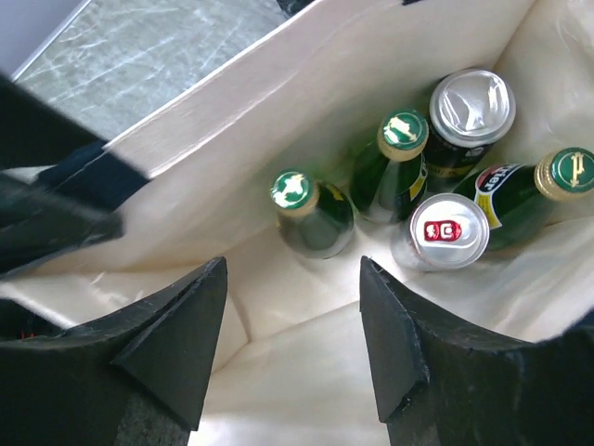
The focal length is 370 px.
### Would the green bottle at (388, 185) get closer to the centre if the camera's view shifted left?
no

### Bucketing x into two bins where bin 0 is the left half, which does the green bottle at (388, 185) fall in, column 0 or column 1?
column 1

